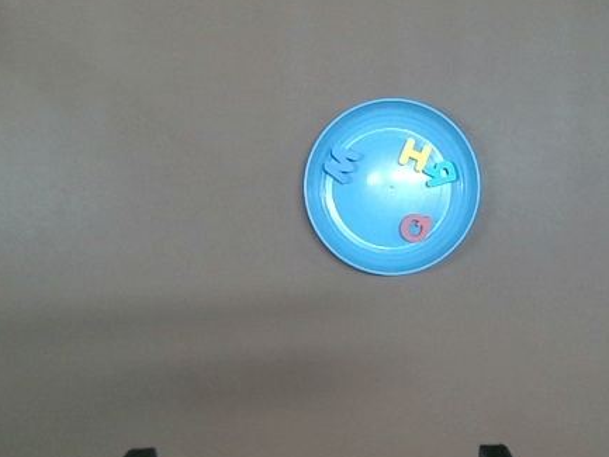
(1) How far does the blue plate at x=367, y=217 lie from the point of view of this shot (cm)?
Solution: It's 63.2 centimeters away.
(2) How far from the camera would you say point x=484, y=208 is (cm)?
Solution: It's roughly 61.8 centimeters from the lens.
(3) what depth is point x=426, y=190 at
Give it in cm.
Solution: I'd estimate 62.1 centimeters.
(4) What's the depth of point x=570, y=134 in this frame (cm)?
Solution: That's 60.4 centimeters.
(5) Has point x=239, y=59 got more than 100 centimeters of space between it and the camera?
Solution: No.
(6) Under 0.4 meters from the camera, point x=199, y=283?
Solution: No.
